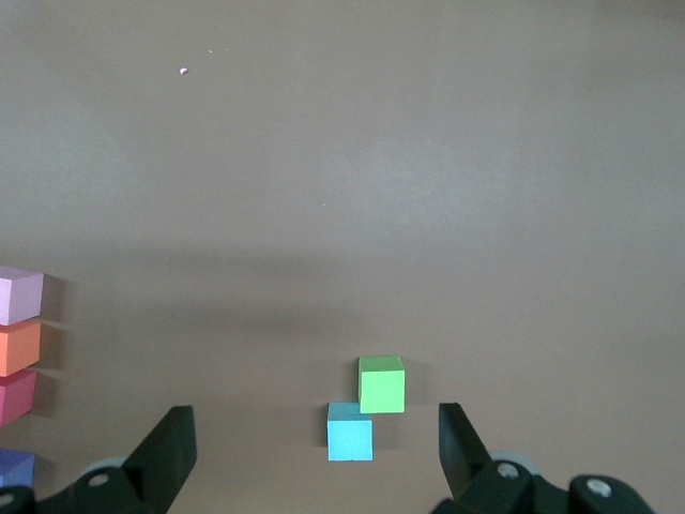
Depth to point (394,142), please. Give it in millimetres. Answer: 581 mm
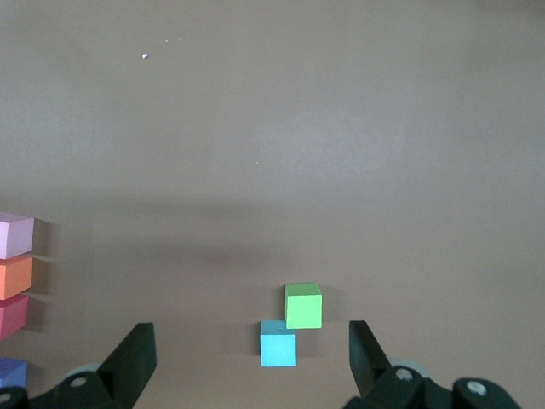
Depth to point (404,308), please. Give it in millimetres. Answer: 617 mm
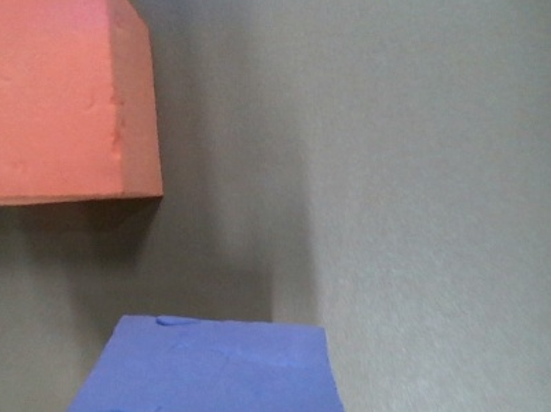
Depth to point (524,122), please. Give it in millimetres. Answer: 204 mm
